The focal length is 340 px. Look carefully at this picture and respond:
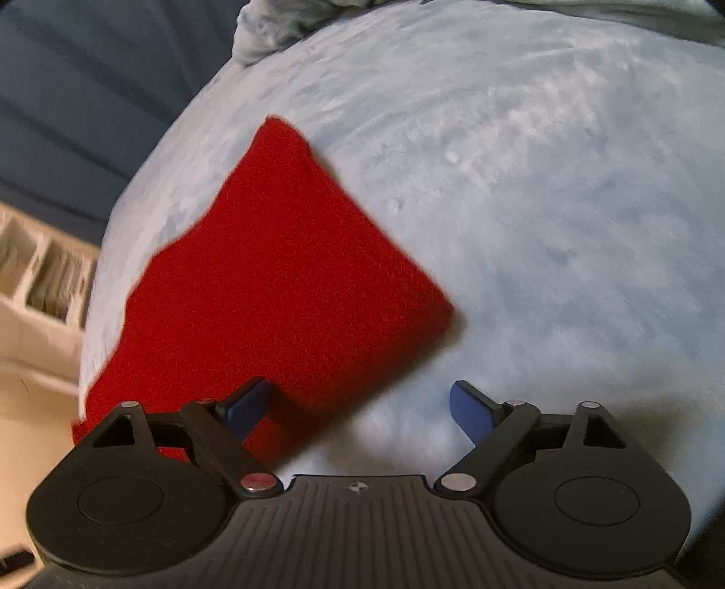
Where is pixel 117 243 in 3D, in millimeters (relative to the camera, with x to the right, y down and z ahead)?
(-716, -176, 803)

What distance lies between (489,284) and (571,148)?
98mm

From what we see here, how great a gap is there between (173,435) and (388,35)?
0.457 m

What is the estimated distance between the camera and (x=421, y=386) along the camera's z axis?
159mm

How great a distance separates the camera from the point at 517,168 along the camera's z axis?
0.170 m

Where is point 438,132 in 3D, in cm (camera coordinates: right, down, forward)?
(5.5, -12.0, 21.5)

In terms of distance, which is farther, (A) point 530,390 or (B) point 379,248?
(B) point 379,248

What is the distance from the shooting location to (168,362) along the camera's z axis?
248mm

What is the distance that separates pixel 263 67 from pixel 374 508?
2.725ft

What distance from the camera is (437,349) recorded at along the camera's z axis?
16.2cm

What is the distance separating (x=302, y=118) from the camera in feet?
1.145

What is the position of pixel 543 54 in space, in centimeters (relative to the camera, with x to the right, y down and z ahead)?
(14.3, -19.4, 18.3)

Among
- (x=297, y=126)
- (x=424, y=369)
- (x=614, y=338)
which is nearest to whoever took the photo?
(x=614, y=338)

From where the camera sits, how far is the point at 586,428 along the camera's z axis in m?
0.071

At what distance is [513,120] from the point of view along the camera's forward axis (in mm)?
181

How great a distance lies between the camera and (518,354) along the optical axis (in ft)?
0.454

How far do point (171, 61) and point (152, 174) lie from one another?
1.545 ft

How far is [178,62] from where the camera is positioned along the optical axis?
86.4 cm

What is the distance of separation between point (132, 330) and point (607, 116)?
1.619 feet

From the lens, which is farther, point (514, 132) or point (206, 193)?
point (206, 193)

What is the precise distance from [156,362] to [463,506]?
292 mm

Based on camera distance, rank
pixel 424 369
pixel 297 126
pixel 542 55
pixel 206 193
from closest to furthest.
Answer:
pixel 424 369 < pixel 542 55 < pixel 297 126 < pixel 206 193

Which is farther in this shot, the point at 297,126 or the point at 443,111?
the point at 297,126
